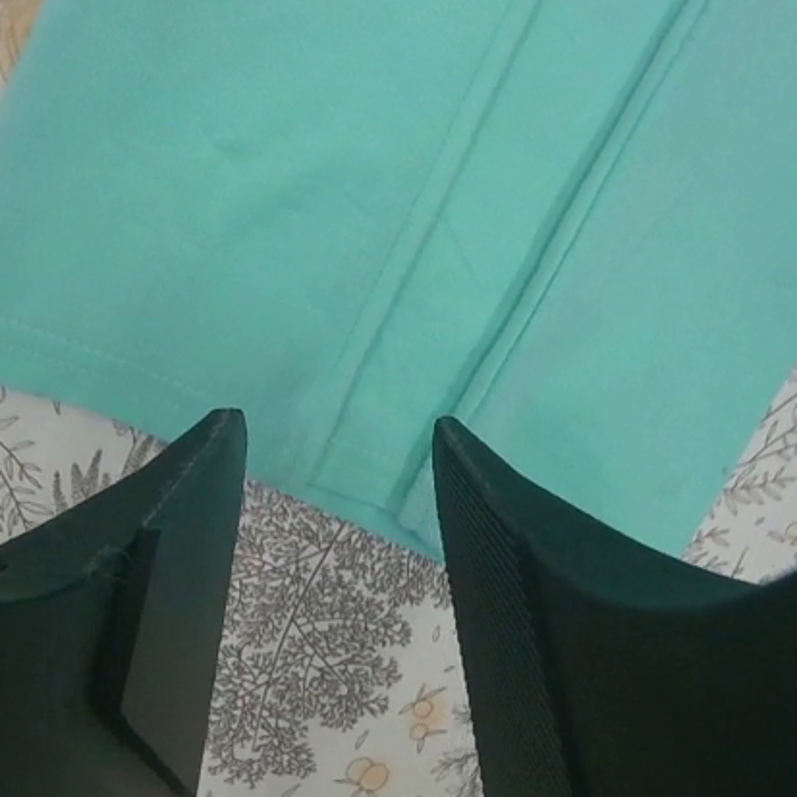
How far do I shift left or right to line up with the teal cloth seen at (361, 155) in inches?
=> Right by 0.3 inches
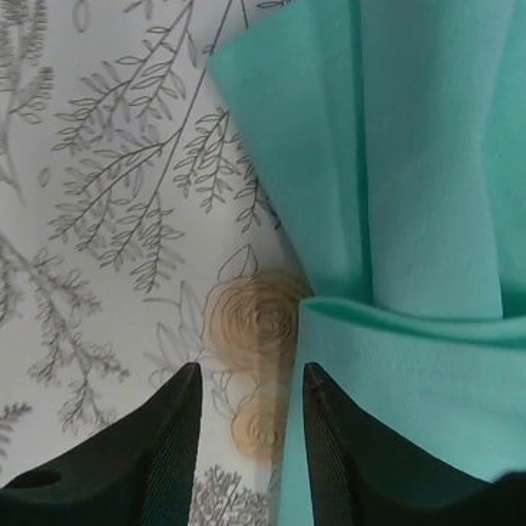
How far do I shift left or right to line up with the teal cloth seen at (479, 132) in inches?
=> Right by 2.3 inches
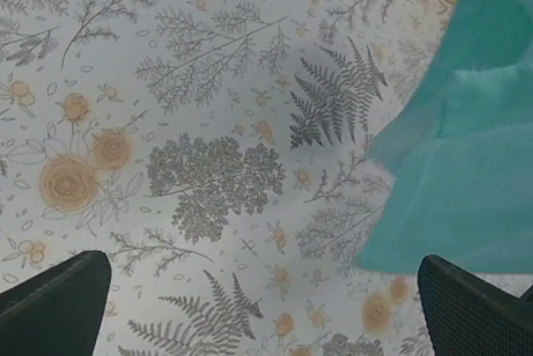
How far do I shift left or right to line up with the fern-patterned cloth seen at (146, 68) in inches?
=> Left by 3.6 inches
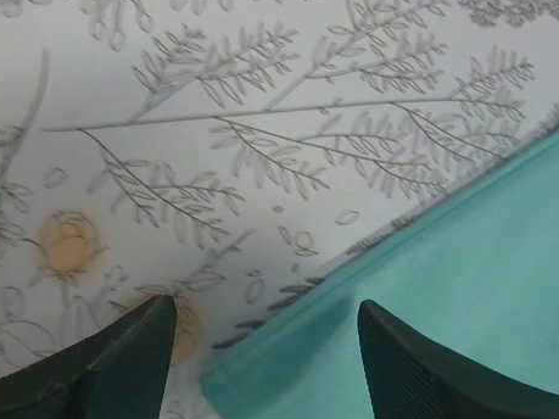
How far do I shift left or right to line up with the teal cloth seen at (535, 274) in inches?
=> Right by 4.1 inches
